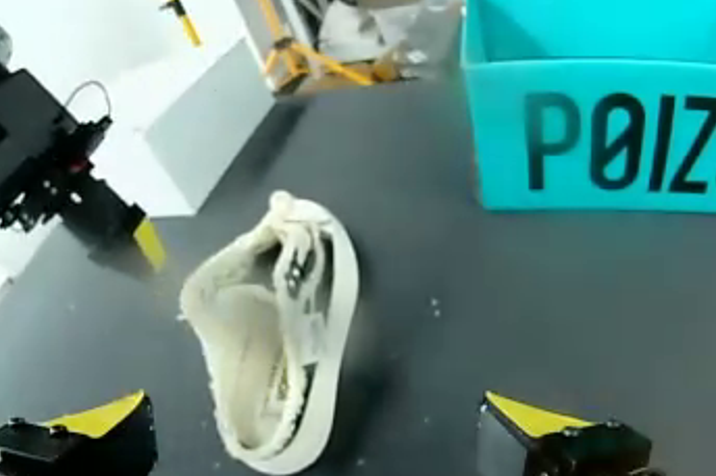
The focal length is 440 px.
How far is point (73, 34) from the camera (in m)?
1.45
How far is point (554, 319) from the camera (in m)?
0.31
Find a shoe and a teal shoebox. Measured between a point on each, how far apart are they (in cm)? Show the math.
Shoe: pixel (267, 306), depth ≈ 33.8 cm
Teal shoebox: pixel (623, 90), depth ≈ 26.4 cm
Gap across the image ≈ 32.1 cm
Depth gap = 33.8 − 26.4 = 7.4 cm
Total distance = √(gap across the image² + depth gap²) = √(32.1² + 7.4²) = 32.9 cm
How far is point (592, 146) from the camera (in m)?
0.31
